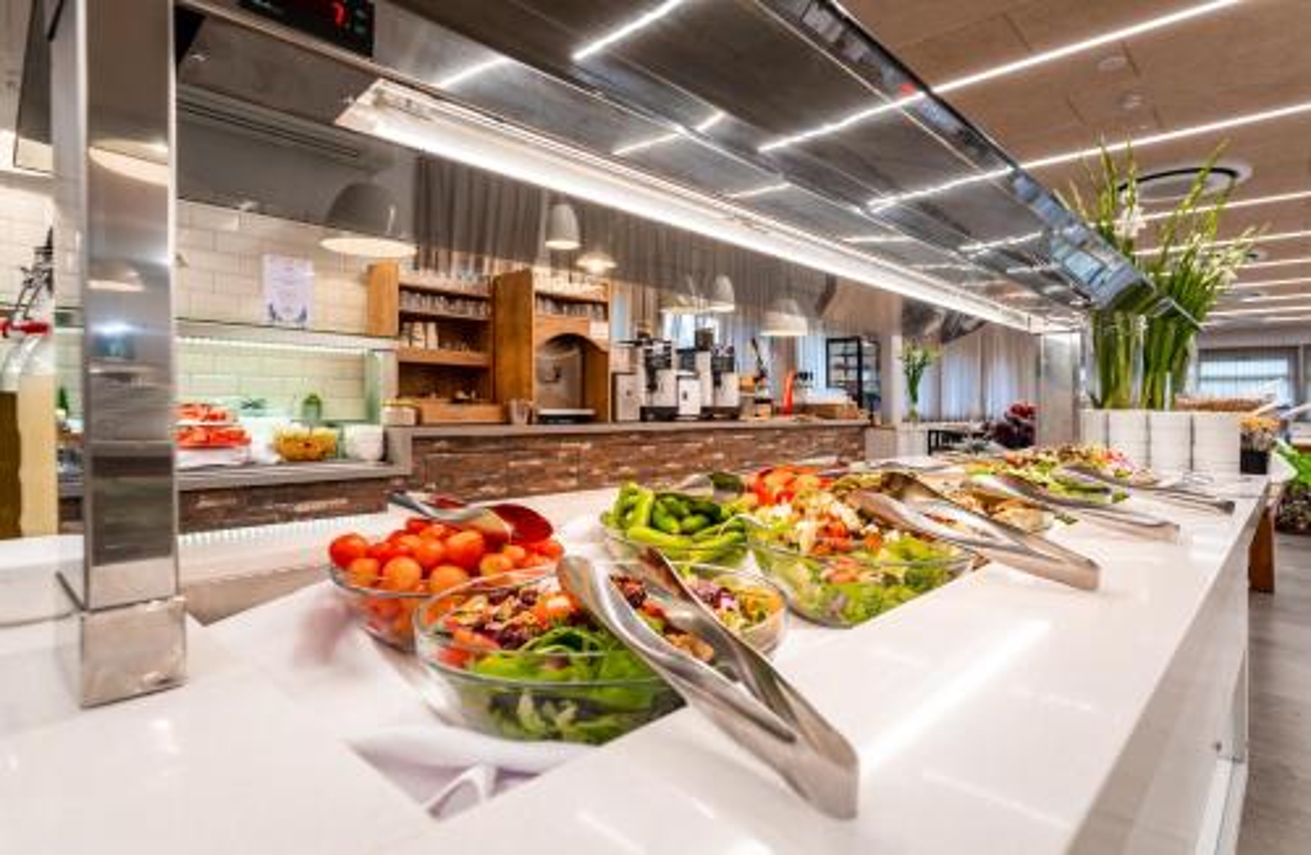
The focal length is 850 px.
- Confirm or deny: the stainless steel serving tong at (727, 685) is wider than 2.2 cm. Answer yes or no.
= Yes.
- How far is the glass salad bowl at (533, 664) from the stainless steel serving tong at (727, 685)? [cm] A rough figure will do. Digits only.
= 16
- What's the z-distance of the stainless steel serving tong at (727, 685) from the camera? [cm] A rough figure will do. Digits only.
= 55
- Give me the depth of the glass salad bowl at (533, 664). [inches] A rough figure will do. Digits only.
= 25
